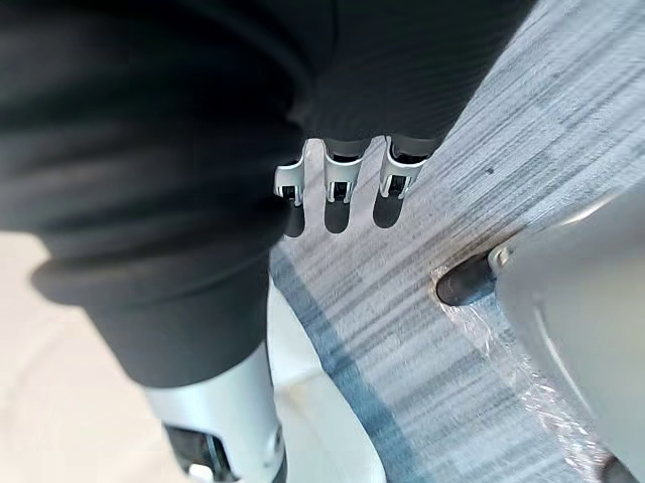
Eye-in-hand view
i need the depth for pixel (104, 466) 27.7 centimetres
Identify whichever of pixel (381, 355) and pixel (619, 257) lies farther from the camera. pixel (381, 355)
How far is pixel (262, 312) from me, looking through this camera? 7.2 centimetres
How far apart, point to point, are pixel (430, 83) and pixel (578, 442)? 64.5 centimetres
Let me check the distance from pixel (381, 355) to pixel (104, 466). 44.0 centimetres
quick q: pixel (578, 442) farther from cam than pixel (21, 360)? yes
Camera distance of pixel (430, 83)? 7.1 centimetres
